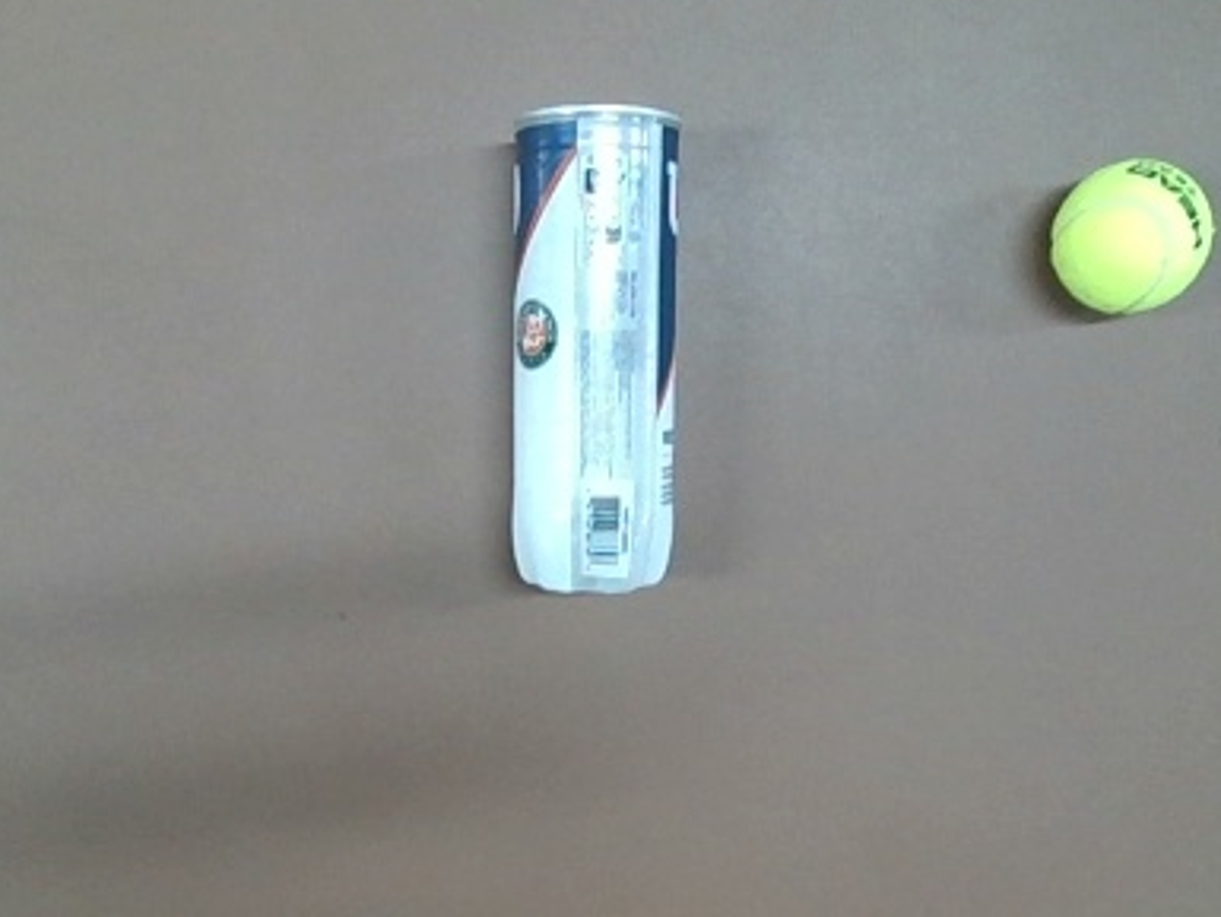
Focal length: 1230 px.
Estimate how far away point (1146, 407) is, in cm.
59.1
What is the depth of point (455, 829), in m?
0.646
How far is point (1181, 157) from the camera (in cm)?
56.6
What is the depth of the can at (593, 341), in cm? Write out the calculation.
Physical size ≈ 20.4 cm
Endpoints: (591, 592), (596, 106)
Size in pixels = √((596 − 591)² + (592 − 106)²) = 486 px
Distance = focal length × physical size / size in pixels = 1230 × 20.4 / 486 = 51.6 cm
